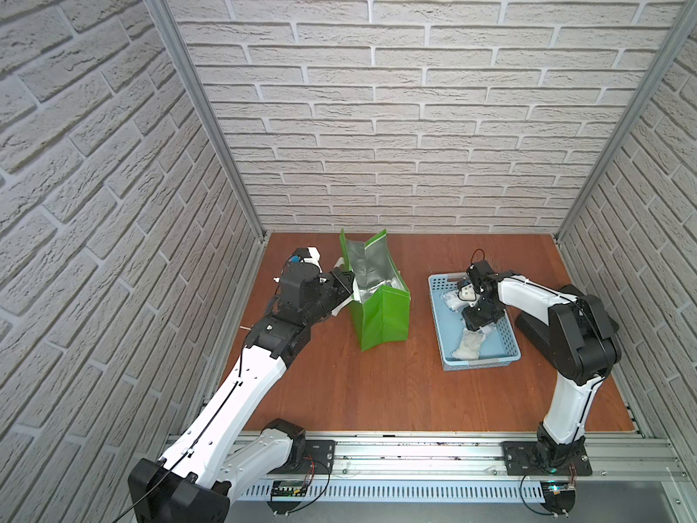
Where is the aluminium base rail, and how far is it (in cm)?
(396, 470), 75.7 cm
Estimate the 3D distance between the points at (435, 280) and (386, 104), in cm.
53.6
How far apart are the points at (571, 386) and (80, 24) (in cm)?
105.2
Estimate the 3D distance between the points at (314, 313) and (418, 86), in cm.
66.2
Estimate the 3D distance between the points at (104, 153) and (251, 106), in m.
0.413
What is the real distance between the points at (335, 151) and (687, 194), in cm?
92.6
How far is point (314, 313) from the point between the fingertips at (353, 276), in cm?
17.6
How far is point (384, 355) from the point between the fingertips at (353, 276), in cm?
31.1
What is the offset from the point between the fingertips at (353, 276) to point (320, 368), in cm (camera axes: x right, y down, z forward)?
-11.4, 26.9, 15.2
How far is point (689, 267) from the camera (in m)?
0.718
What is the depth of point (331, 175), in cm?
106.7
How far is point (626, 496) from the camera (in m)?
0.716
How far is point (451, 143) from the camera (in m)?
0.979
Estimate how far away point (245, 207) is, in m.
1.131
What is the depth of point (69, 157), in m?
0.519
